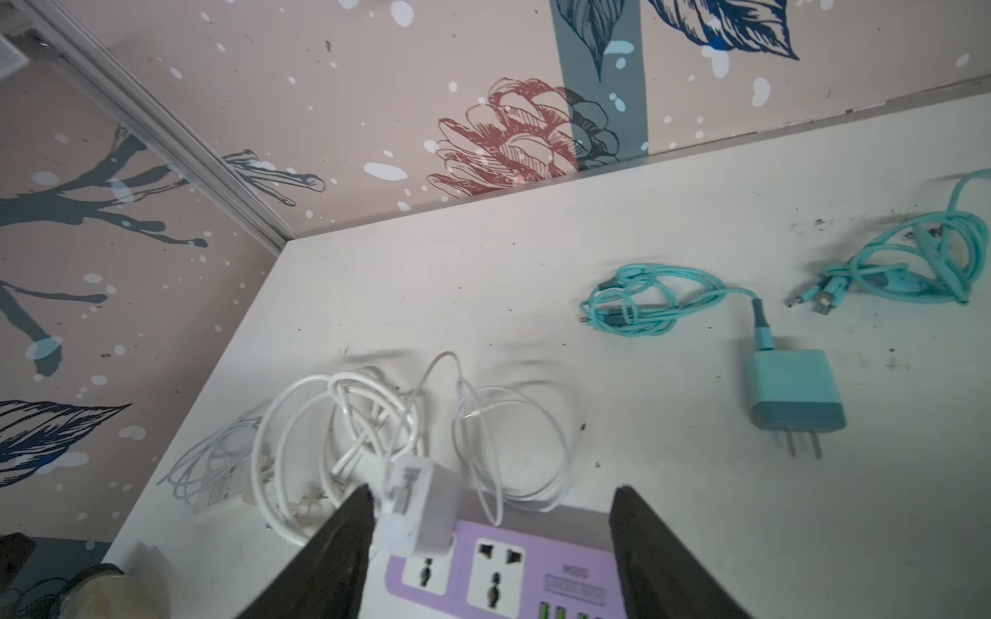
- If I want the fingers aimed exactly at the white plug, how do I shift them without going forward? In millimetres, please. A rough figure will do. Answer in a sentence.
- Move the gripper 46 millimeters left and 108 millimeters down.
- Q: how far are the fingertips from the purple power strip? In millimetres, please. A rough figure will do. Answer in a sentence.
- Distance is 155 millimeters.
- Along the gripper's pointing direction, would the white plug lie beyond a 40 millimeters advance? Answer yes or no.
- Yes.
